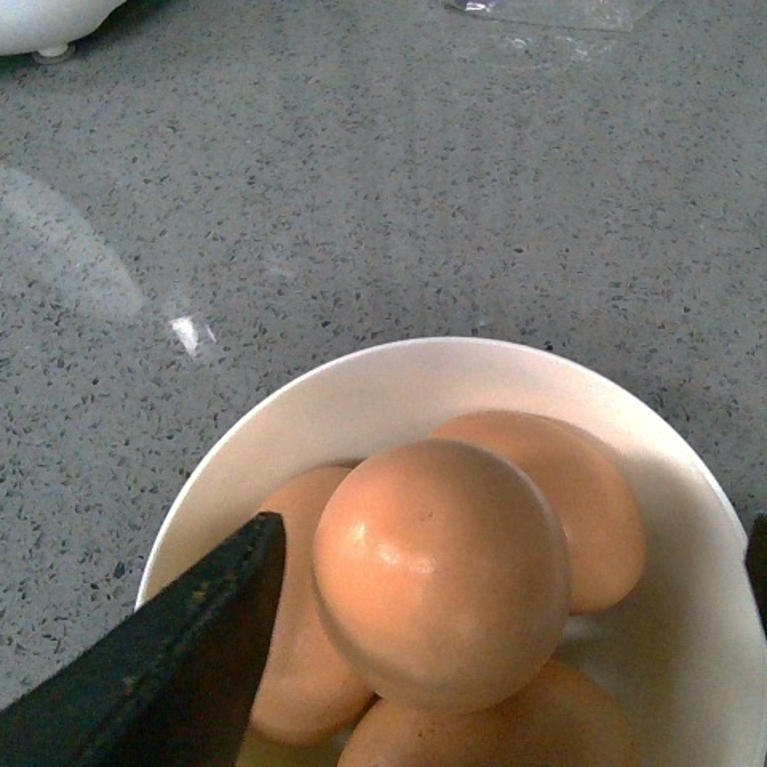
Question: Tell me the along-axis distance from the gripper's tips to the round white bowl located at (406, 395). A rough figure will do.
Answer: 5cm

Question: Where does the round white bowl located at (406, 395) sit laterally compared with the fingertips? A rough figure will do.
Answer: 2cm to the left

